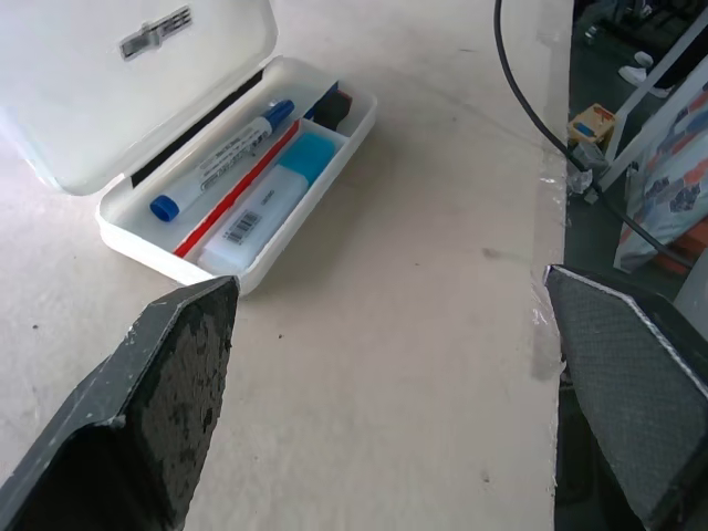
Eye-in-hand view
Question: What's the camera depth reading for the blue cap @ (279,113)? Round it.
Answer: 29 cm

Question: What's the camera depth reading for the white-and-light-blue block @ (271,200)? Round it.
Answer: 25 cm

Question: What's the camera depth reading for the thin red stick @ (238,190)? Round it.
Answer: 25 cm

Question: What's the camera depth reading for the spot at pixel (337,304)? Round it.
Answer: 22 cm

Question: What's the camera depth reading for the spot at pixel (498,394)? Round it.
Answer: 21 cm

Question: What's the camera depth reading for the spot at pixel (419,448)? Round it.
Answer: 19 cm

